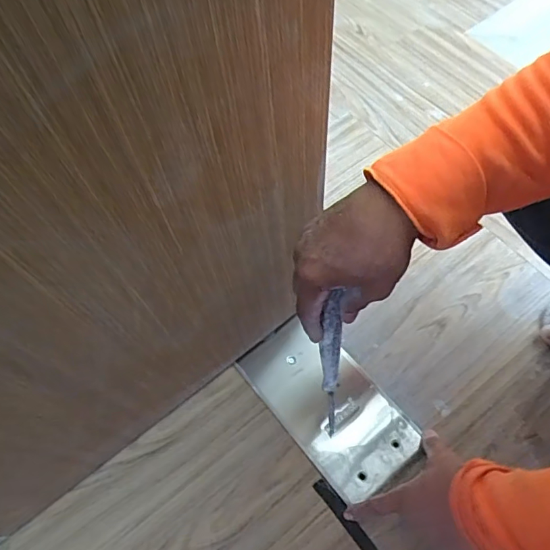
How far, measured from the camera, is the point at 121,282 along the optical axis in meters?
0.35

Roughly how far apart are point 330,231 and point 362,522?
1.229 ft

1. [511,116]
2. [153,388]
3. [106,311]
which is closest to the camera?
[511,116]

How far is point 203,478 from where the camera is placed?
1.903 feet

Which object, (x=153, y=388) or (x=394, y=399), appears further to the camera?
(x=394, y=399)

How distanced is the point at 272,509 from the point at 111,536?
19.5 cm

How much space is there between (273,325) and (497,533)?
1.156 feet

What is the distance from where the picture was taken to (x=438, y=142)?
32.7 cm

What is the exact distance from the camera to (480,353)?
0.63 metres

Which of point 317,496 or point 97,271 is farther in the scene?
point 317,496

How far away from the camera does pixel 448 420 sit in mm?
591

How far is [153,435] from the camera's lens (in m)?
0.60

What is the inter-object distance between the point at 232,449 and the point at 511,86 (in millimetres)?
495

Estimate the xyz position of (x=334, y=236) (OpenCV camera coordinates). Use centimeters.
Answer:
(4.5, -2.9, 35.0)

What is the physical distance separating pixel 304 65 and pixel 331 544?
510mm

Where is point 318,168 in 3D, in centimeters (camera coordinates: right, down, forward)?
(3.8, -9.4, 41.0)

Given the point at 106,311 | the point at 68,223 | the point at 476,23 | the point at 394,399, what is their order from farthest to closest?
the point at 476,23 > the point at 394,399 > the point at 106,311 > the point at 68,223

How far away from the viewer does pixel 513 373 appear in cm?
61.3

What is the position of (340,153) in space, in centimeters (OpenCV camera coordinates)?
(10.9, -20.2, 77.5)

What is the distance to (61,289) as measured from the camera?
31.0 cm

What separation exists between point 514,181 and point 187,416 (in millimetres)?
475

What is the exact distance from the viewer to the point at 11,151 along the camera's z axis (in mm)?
222
